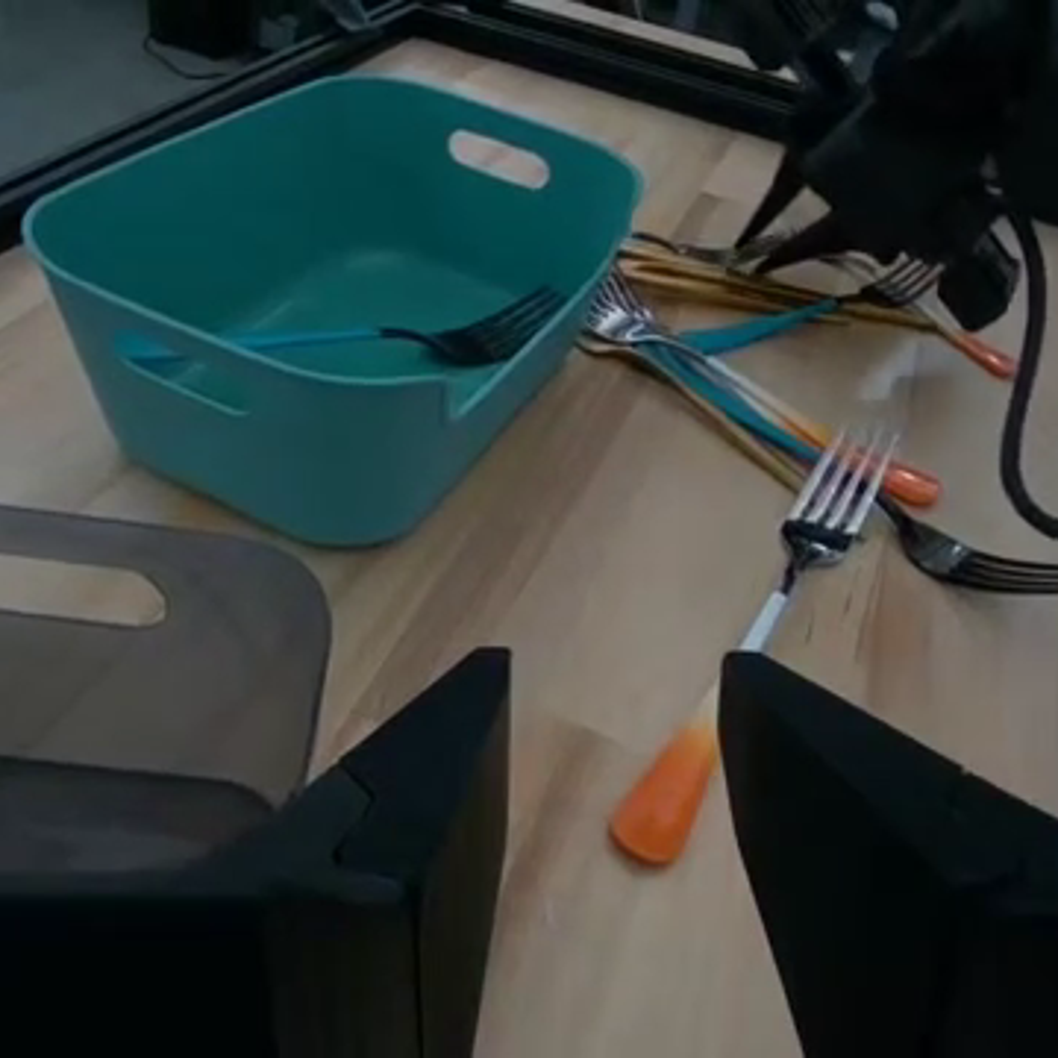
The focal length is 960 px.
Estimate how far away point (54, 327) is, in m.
0.376
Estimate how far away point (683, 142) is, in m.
0.622
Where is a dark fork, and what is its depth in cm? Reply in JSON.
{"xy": [965, 568], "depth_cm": 34.7}
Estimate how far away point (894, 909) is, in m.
0.066
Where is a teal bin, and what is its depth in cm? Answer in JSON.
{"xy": [307, 218], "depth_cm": 40.8}
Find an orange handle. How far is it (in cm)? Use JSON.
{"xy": [650, 824], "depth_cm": 25.8}
